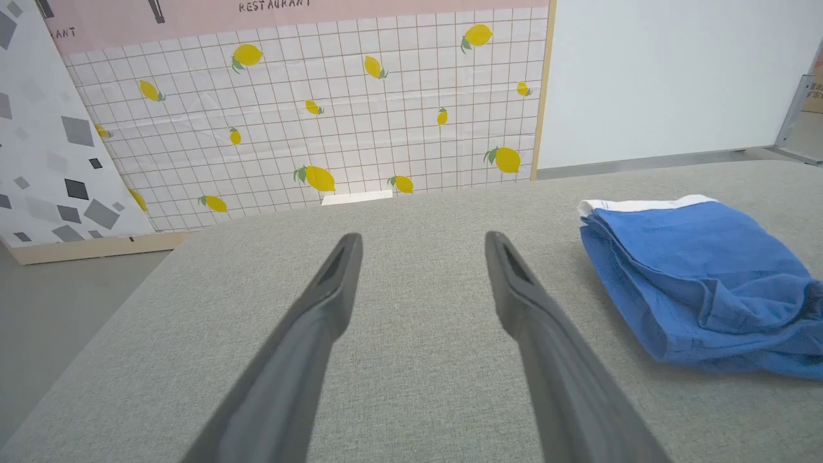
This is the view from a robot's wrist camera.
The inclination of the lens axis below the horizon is 34°.
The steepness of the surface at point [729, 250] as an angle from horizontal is 28°.
